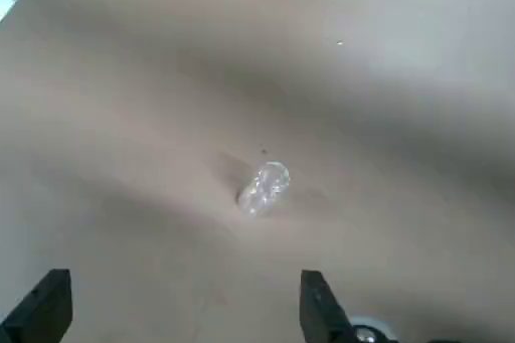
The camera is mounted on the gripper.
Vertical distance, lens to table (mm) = 335
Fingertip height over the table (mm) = 173
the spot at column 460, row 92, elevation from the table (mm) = 0
